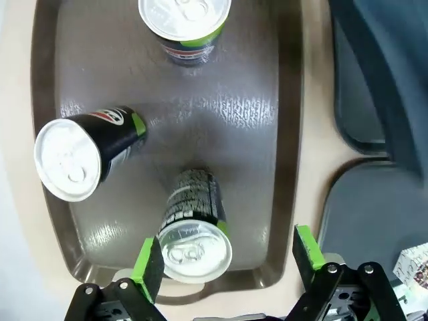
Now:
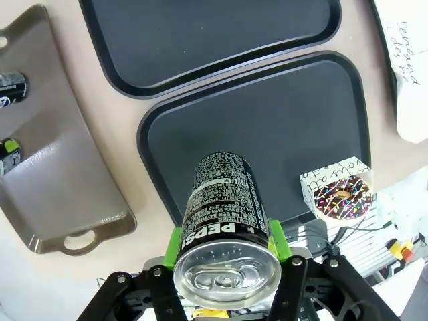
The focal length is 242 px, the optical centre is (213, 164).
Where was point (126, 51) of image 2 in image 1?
[354, 90]
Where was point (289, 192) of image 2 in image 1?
[390, 263]
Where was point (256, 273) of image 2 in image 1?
moved
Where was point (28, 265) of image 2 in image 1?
[39, 278]
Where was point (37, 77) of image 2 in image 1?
[231, 46]
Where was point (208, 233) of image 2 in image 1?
on the gripper
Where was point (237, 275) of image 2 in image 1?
moved
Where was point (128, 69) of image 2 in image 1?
[350, 110]
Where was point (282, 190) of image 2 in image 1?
[387, 260]
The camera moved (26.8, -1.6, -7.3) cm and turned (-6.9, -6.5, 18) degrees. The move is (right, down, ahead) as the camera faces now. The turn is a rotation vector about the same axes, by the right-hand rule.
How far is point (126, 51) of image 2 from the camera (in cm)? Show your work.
Match in image 1: (354, 90)
Lens distortion: too large to triangulate
Depth: about 28.2 cm
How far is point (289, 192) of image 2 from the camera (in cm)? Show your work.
Match in image 1: (390, 263)
Lens distortion: too large to triangulate
Depth: about 37.6 cm
